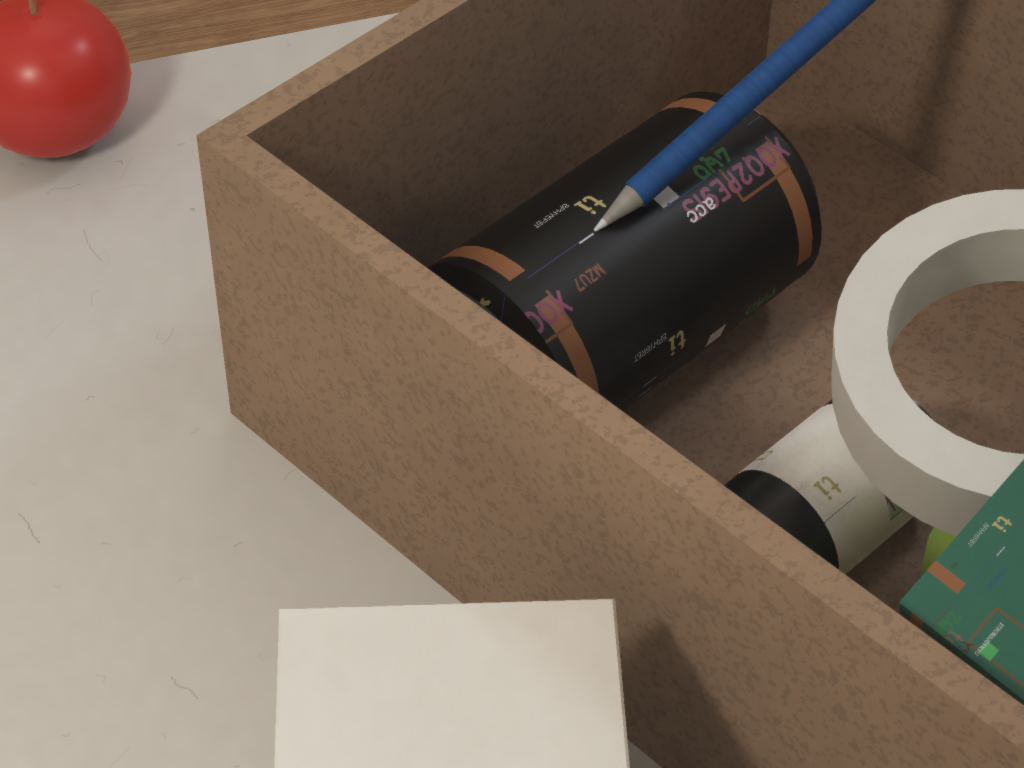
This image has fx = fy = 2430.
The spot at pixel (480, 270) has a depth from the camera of 0.73 m.
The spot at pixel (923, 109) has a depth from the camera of 0.85 m.
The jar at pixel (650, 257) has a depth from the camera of 0.74 m.
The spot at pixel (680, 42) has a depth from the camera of 0.85 m.
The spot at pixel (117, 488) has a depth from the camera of 0.77 m.
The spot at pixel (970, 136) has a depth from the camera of 0.84 m.
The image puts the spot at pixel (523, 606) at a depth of 0.63 m.
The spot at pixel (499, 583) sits 0.71 m from the camera.
